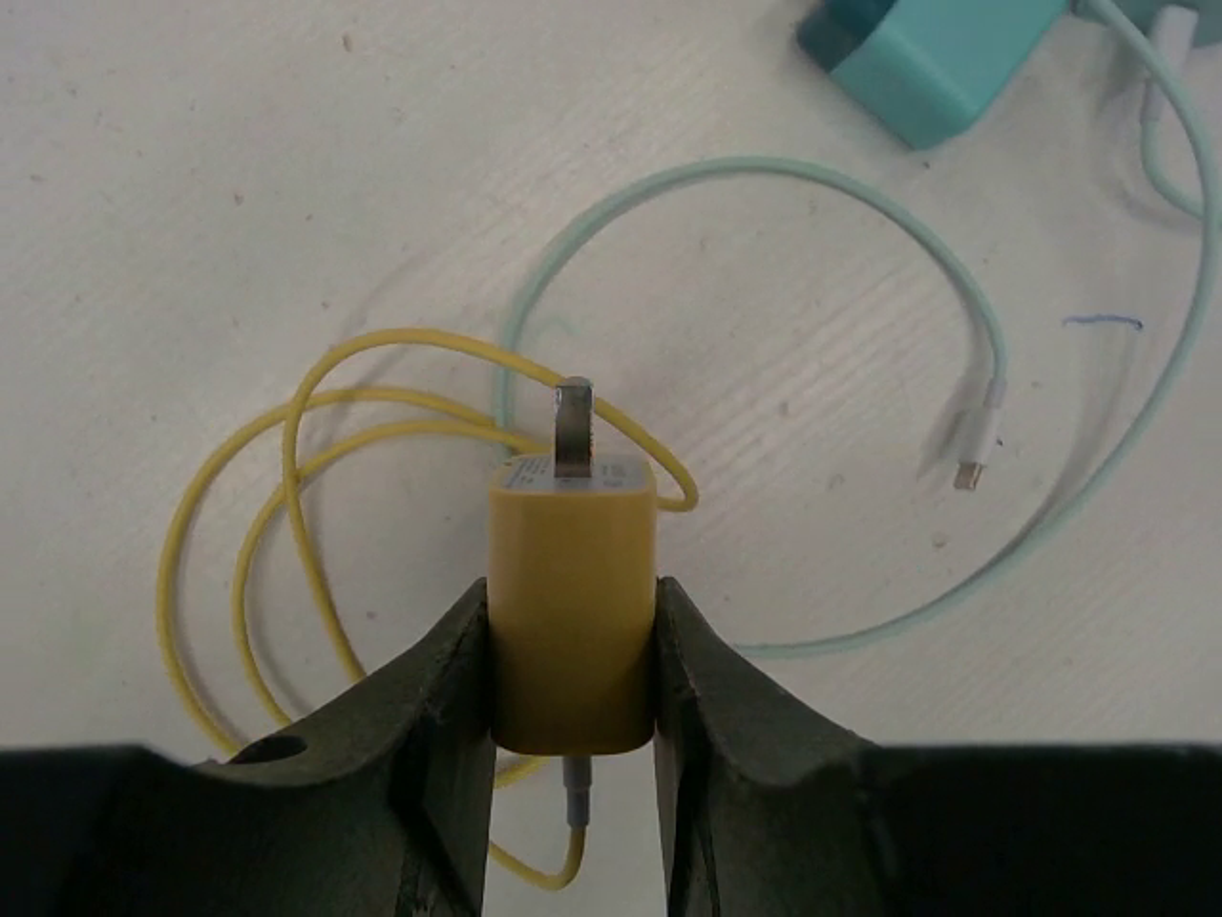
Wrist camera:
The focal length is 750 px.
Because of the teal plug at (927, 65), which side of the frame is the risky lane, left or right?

right

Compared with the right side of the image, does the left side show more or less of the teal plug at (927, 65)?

less

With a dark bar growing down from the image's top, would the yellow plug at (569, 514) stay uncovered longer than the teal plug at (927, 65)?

yes

